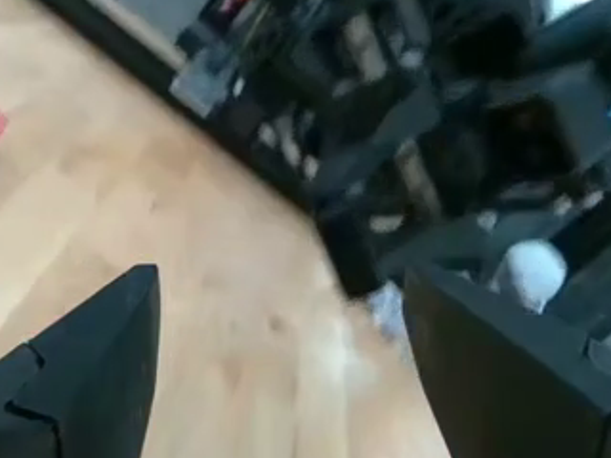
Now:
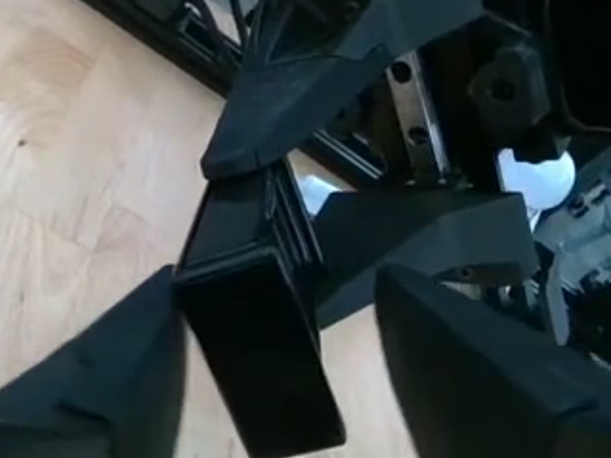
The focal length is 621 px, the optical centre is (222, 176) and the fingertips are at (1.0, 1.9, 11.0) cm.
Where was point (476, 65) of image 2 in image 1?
[444, 152]
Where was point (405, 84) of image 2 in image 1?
[410, 159]
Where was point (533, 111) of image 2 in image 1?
[478, 169]
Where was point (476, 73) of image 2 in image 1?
[445, 156]
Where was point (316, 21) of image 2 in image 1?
[356, 130]
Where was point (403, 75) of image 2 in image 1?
[408, 153]
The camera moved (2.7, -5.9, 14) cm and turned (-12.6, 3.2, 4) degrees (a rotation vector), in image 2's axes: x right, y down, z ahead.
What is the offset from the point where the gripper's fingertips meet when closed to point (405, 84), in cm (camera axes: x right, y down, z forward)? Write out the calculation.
Same point in image 1: (410, 159)
Lens distortion: small
With the camera's turn undone = (410, 159) rotated by (12.6, -3.2, -4) degrees = (372, 8)
Shift in y = 8 - 84 = -76 px
Pixels from centre = 8 - 176 = -168 px
Depth = (focal length * move down - pixels from centre * move ahead) / shift = (621 * (-5.9) - (-168) * 14) / (-76) = (-3663.9 - (-2352)) / (-76) = -1311.9 / (-76) = 17.3 cm
Right of the camera = (x - centre x) * depth / focal length = (405 - 222) * 17.3 / 621 = 5.1 cm
Down from the camera = (y - centre y) * depth / focal length = (84 - 176) * 17.3 / 621 = -2.6 cm
From the fingertips = (right, down, depth) - fingertips = (5.1, -2.6, 17.3) - (1.0, 1.9, 11.0) = (4.1, -4.5, 6.3) cm
Between the fingers? no
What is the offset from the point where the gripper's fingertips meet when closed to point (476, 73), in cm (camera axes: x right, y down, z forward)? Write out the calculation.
Same point in image 1: (445, 156)
Lens distortion: small
With the camera's turn undone = (445, 156) rotated by (12.6, -3.2, -4) degrees = (407, 3)
Shift in y = 3 - 73 = -70 px
Pixels from centre = 3 - 176 = -173 px
Depth = (focal length * move down - pixels from centre * move ahead) / shift = (621 * (-5.9) - (-173) * 14) / (-70) = (-3663.9 - (-2422)) / (-70) = -1241.9 / (-70) = 17.7 cm
Right of the camera = (x - centre x) * depth / focal length = (476 - 222) * 17.7 / 621 = 7.2 cm
Down from the camera = (y - centre y) * depth / focal length = (73 - 176) * 17.7 / 621 = -2.9 cm
From the fingertips = (right, down, depth) - fingertips = (7.2, -2.9, 17.7) - (1.0, 1.9, 11.0) = (6.2, -4.8, 6.7) cm
Between the fingers? no
